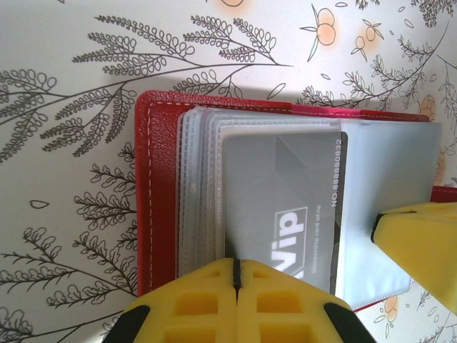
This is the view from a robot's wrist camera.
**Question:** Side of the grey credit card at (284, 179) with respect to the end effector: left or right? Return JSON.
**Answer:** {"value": "right"}

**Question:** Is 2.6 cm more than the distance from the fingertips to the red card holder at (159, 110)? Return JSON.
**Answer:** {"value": false}

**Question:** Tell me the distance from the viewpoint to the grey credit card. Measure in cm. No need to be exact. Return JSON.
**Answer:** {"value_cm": 10}

